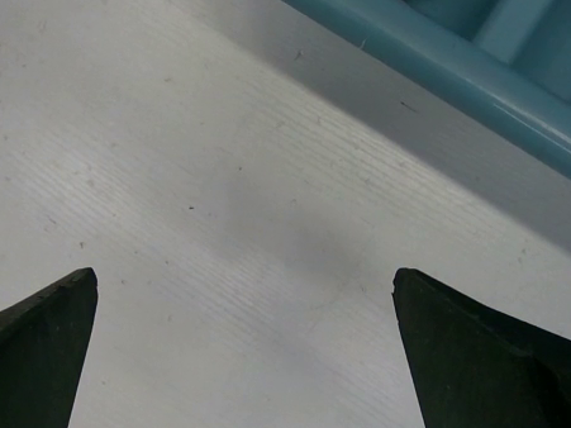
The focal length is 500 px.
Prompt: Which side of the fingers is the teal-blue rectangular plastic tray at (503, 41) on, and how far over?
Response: 10.5 centimetres right.

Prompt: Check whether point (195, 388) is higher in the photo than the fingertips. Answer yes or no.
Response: No.

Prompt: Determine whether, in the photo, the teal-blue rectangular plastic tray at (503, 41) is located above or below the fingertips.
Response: Above.

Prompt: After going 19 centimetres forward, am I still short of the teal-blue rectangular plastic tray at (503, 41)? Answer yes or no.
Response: No.

